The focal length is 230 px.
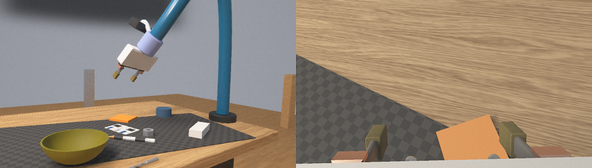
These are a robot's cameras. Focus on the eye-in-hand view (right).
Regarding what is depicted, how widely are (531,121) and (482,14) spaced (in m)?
0.18

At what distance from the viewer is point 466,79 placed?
1.047ft

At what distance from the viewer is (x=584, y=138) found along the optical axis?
0.27 meters

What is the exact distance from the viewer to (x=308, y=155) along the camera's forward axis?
289 mm

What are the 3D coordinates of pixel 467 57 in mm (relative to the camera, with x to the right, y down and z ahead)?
(33, -38, 335)

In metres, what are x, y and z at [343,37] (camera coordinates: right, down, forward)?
(-0.171, -0.080, 0.381)

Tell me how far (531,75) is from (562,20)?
104mm

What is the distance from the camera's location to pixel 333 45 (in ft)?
1.23

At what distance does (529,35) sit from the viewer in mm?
341

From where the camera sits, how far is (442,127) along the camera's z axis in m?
0.29

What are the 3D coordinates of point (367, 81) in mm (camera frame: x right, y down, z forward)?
(-113, -3, 335)

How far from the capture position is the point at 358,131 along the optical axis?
0.30 metres

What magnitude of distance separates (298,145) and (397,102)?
141mm

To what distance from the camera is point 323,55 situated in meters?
0.37

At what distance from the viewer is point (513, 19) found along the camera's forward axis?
1.173 ft
